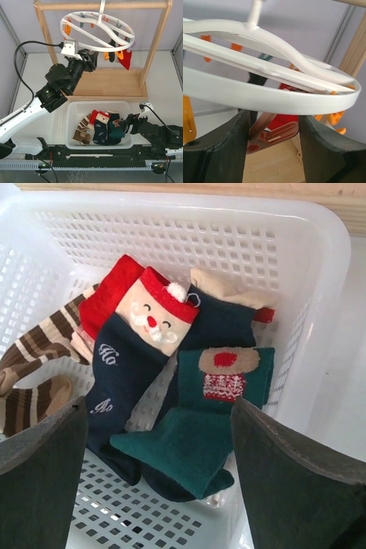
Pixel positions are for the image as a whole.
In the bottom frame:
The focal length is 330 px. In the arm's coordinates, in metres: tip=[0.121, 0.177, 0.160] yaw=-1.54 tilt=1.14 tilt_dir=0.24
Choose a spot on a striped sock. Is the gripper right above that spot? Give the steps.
Striped sock: pixel (17, 409)
Where the gripper would land: (220, 415)
Gap right in the image ≈ -0.233 m
Gap up in the image ≈ 0.012 m
Image right, in the arm's axes = (cos(yaw), sin(yaw)) = (cos(-1.54), sin(-1.54)) = (0.031, -1.000)
Image up, in the arm's axes = (-sin(yaw), cos(yaw)) = (1.000, 0.031)
Move = gap right × image right + gap up × image up = -0.233 × (0.031, -1.000) + 0.012 × (1.000, 0.031) = (0.005, 0.233) m
Goal = tip + move = (0.121, 0.177) + (0.005, 0.233) = (0.126, 0.410) m
Distance to move = √(0.005² + 0.233²) = 0.233 m
Lined up (within 0.02 m)? 0.233 ≥ 0.02, so no
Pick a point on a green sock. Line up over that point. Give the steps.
Green sock: pixel (203, 435)
Where the gripper would land: (220, 415)
Gap right in the image ≈ -0.011 m
Gap up in the image ≈ -0.015 m
Image right, in the arm's axes = (cos(yaw), sin(yaw)) = (cos(-1.54), sin(-1.54)) = (0.031, -1.000)
Image up, in the arm's axes = (-sin(yaw), cos(yaw)) = (1.000, 0.031)
Move = gap right × image right + gap up × image up = -0.011 × (0.031, -1.000) + (-0.015) × (1.000, 0.031) = (-0.015, 0.011) m
Goal = tip + move = (0.121, 0.177) + (-0.015, 0.011) = (0.106, 0.188) m
Distance to move = √((-0.015)² + 0.011²) = 0.019 m
Lined up already (within 0.02 m)? 0.019 < 0.02, so yes
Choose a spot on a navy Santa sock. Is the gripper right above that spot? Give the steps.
Navy Santa sock: pixel (129, 366)
Where the gripper would land: (220, 415)
Gap right in the image ≈ -0.085 m
Gap up in the image ≈ 0.046 m
Image right, in the arm's axes = (cos(yaw), sin(yaw)) = (cos(-1.54), sin(-1.54)) = (0.031, -1.000)
Image up, in the arm's axes = (-sin(yaw), cos(yaw)) = (1.000, 0.031)
Move = gap right × image right + gap up × image up = -0.085 × (0.031, -1.000) + 0.046 × (1.000, 0.031) = (0.043, 0.086) m
Goal = tip + move = (0.121, 0.177) + (0.043, 0.086) = (0.164, 0.263) m
Distance to move = √(0.043² + 0.086²) = 0.096 m
Lined up (within 0.02 m)? 0.096 ≥ 0.02, so no
